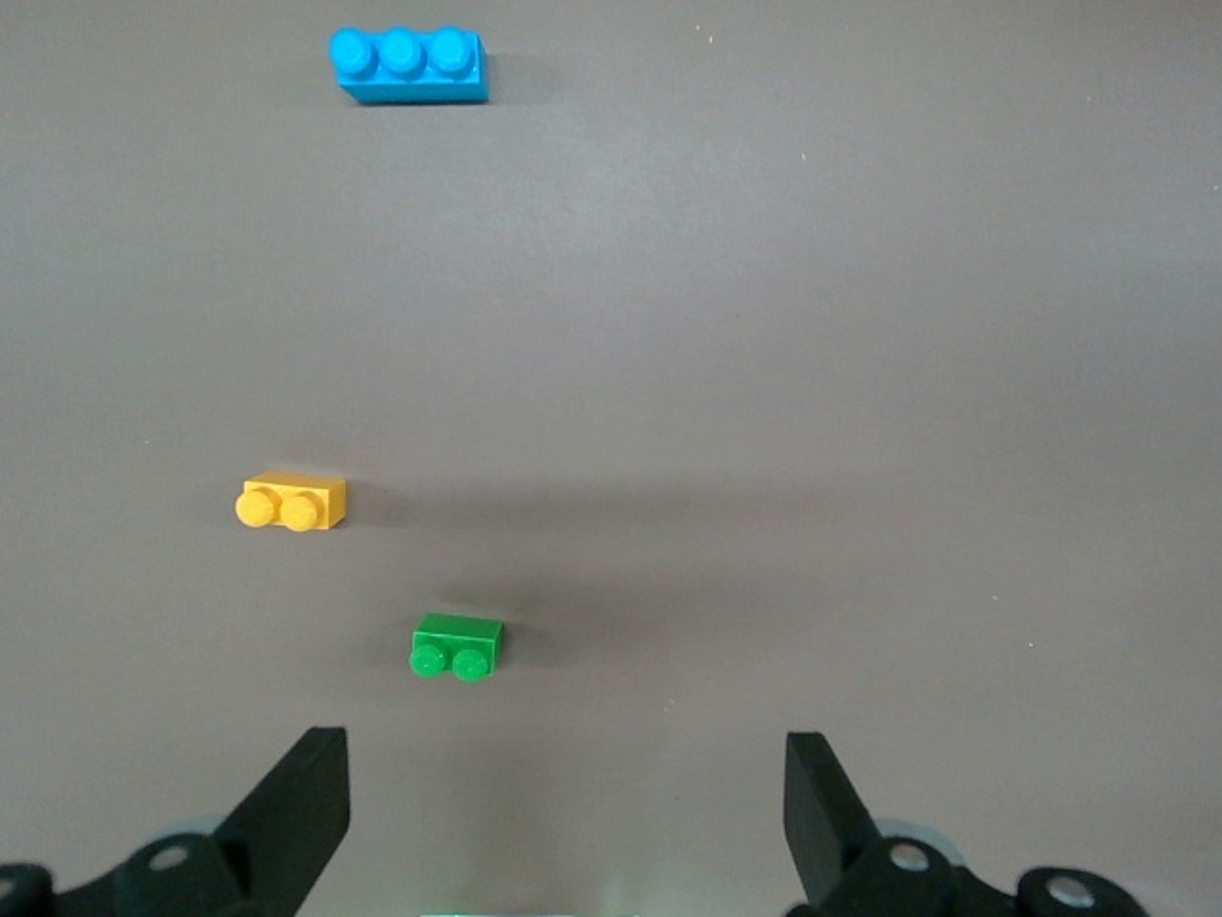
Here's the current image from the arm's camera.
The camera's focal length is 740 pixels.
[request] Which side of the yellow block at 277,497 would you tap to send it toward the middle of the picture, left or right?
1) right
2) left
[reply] 2
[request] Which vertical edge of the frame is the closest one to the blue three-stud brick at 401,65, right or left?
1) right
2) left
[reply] 2
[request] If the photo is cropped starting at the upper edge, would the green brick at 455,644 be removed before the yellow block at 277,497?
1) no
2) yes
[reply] 1
